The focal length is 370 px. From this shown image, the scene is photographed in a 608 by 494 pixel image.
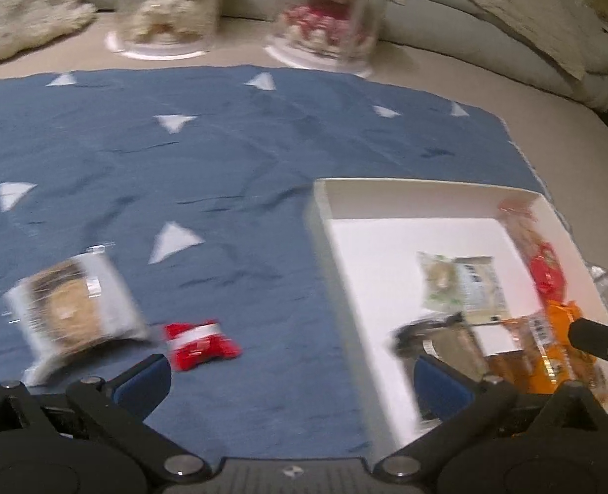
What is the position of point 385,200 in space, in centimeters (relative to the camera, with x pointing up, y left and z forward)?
(4.4, -7.6, 33.8)

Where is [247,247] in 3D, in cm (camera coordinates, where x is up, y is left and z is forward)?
(-0.1, 4.6, 29.8)

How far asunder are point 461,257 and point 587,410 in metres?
0.29

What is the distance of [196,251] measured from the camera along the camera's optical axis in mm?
285

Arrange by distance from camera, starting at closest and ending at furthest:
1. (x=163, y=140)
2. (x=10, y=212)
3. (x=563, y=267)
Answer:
(x=10, y=212) < (x=163, y=140) < (x=563, y=267)

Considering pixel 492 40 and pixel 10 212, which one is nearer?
pixel 10 212

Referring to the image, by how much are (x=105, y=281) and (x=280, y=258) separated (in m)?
0.14

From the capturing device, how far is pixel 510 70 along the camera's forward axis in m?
0.85

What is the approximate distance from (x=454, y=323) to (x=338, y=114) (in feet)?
0.95

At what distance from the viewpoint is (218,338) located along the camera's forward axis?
239 millimetres

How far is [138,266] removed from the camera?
0.26 meters

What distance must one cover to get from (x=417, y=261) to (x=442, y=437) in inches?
11.07

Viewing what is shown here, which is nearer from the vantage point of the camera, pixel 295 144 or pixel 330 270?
pixel 330 270

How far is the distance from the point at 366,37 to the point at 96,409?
63.0cm

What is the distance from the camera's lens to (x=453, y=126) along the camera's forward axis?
0.51m

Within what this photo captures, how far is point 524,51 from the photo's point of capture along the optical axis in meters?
0.81

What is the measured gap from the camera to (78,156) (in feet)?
0.98

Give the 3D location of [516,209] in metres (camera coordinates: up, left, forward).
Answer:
(0.050, -0.264, 0.403)

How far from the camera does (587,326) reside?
178mm

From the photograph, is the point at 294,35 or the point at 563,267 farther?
the point at 294,35

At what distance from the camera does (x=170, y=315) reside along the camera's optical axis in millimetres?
250

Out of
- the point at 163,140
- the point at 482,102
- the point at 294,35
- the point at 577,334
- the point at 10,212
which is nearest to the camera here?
the point at 577,334

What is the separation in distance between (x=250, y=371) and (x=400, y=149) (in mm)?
320
